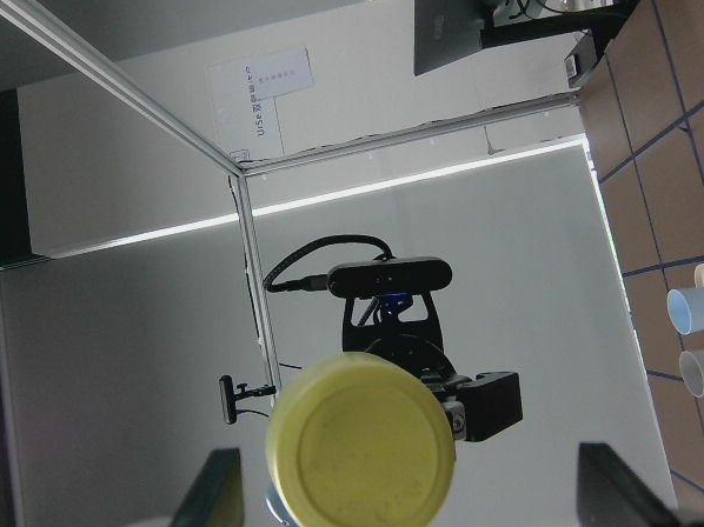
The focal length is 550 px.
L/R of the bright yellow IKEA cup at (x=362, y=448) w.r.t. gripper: left
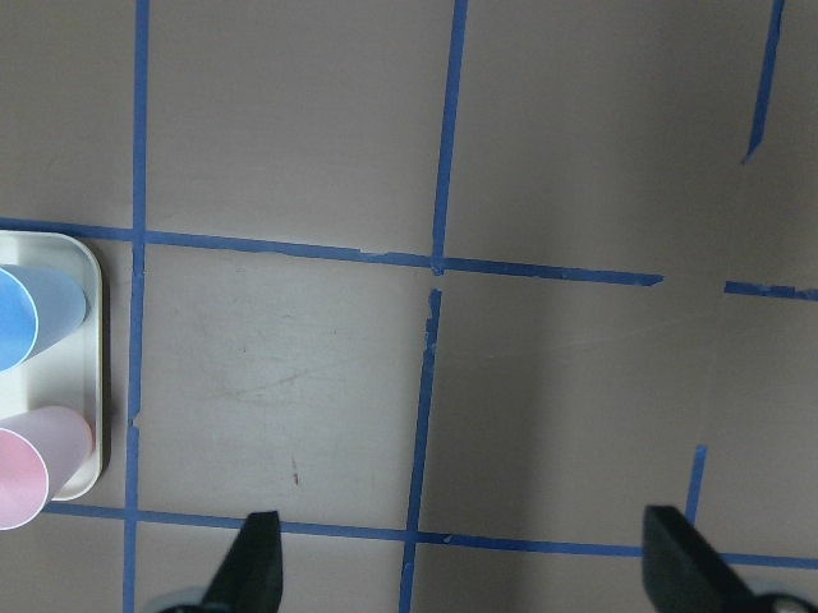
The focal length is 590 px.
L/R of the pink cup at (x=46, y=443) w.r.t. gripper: left
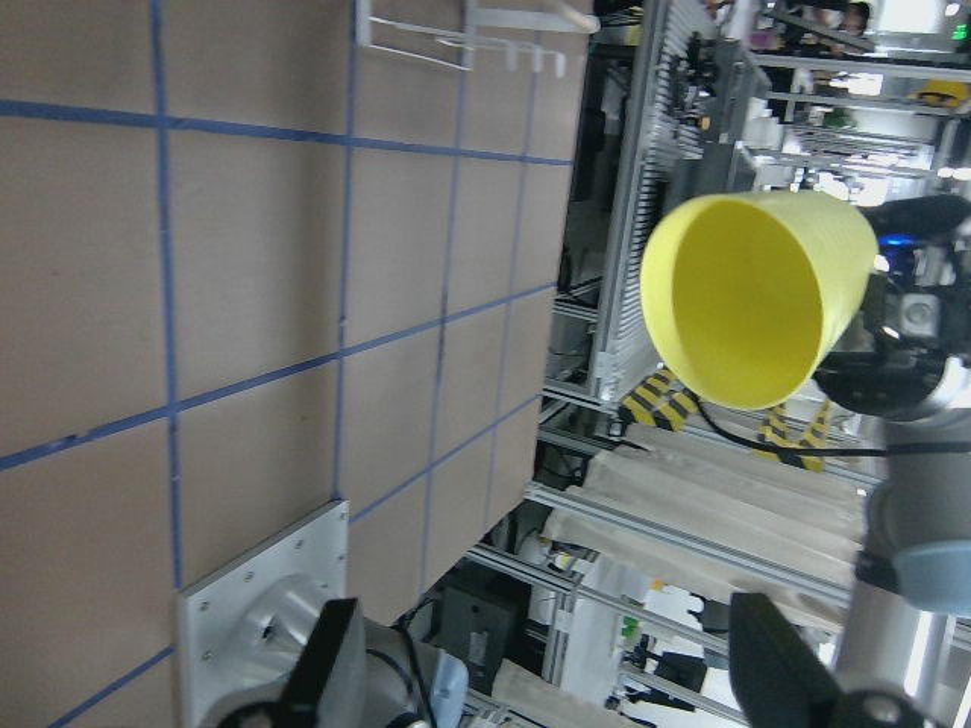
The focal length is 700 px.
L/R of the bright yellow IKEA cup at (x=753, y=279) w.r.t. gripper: right
